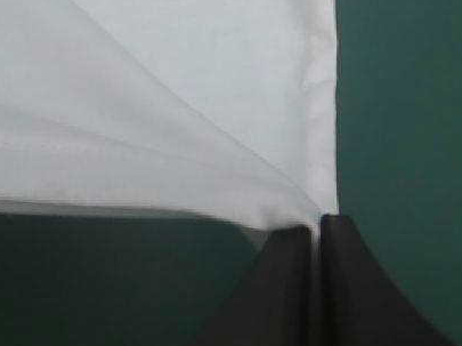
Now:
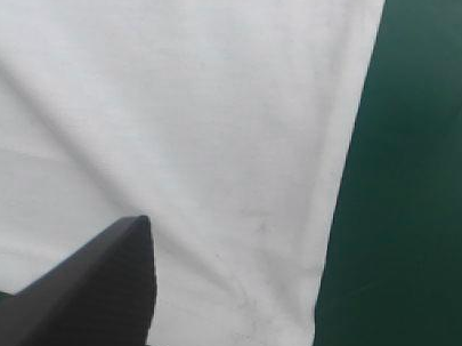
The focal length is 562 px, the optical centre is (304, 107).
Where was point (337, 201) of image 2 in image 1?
out of view
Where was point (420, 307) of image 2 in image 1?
out of view
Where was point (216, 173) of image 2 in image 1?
out of view
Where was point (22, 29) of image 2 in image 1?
out of view
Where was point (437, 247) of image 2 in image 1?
out of view
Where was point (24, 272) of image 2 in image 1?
out of view
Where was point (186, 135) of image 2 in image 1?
out of view
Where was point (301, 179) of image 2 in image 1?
out of view
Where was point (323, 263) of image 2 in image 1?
out of view
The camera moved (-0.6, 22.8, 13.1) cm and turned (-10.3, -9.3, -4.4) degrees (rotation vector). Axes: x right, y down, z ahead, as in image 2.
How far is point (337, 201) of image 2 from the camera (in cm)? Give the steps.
Match in image 1: out of view, so can't triangulate
Estimated depth ≈ 20.6 cm
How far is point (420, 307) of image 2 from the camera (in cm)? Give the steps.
Match in image 1: out of view, so can't triangulate
Estimated depth ≈ 21.1 cm
